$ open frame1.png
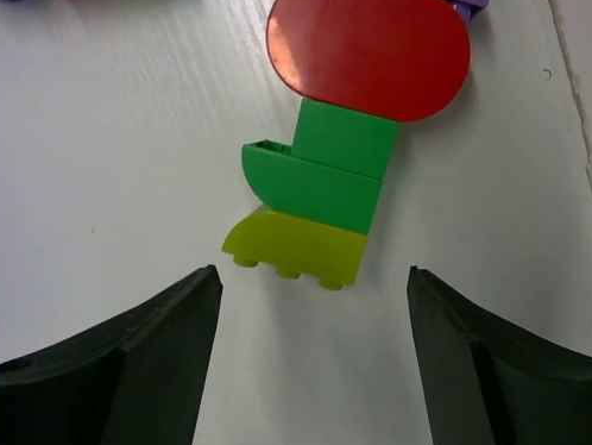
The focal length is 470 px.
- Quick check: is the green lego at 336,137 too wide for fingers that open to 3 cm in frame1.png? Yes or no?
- No.
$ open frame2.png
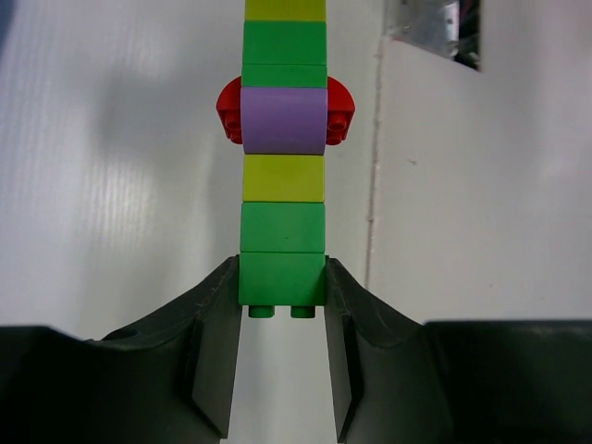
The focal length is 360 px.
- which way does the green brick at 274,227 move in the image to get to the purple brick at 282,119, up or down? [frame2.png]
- Up.
